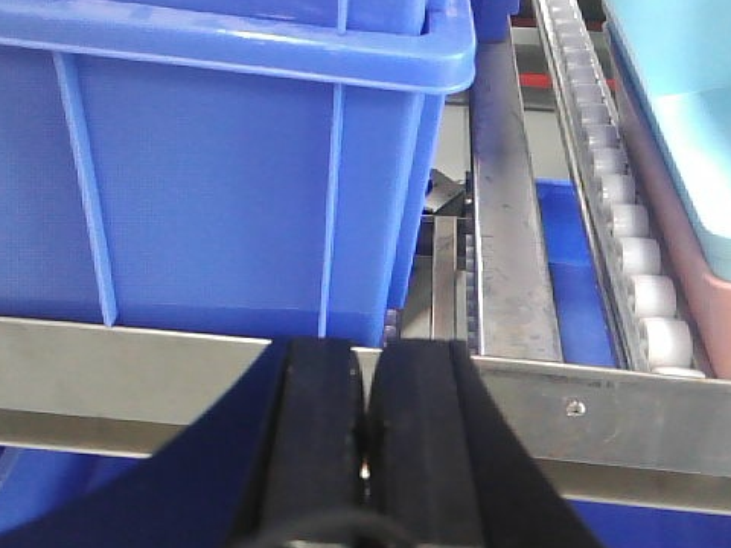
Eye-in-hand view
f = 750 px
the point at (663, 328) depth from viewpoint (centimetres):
37
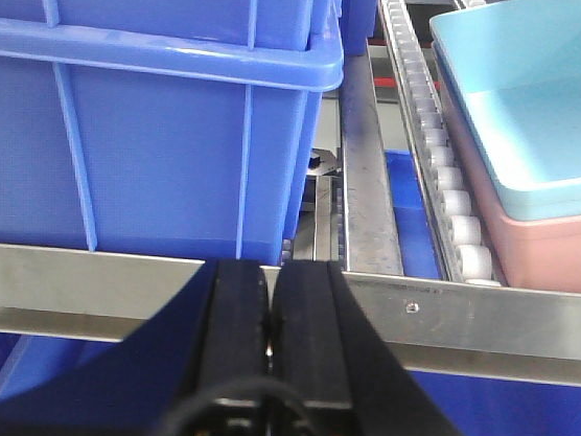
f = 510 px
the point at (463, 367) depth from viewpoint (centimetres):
39
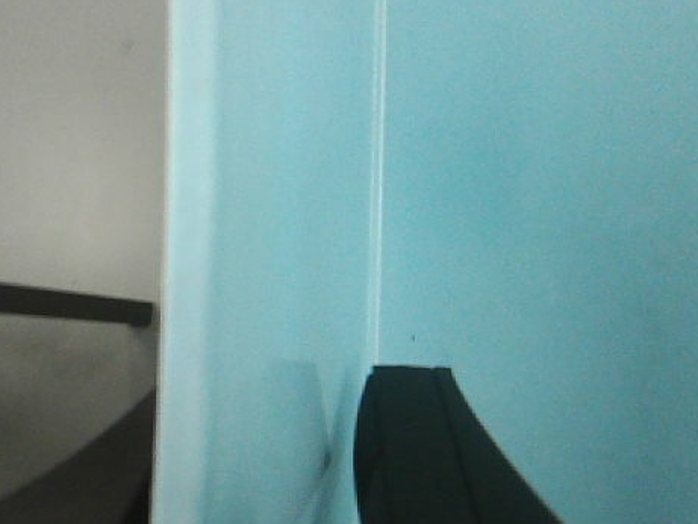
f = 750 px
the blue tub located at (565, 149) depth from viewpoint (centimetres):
18
